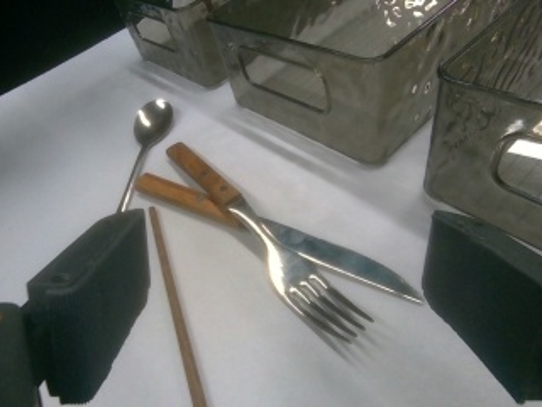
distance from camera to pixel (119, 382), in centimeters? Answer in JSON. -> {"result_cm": 18.1}
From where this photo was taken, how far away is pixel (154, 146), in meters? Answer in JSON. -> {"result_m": 0.309}
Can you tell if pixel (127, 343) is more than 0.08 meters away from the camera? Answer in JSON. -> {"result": true}
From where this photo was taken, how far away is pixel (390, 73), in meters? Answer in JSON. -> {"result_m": 0.194}
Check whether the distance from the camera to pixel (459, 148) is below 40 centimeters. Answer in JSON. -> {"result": true}
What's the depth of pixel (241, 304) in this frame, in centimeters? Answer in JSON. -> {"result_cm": 19.6}
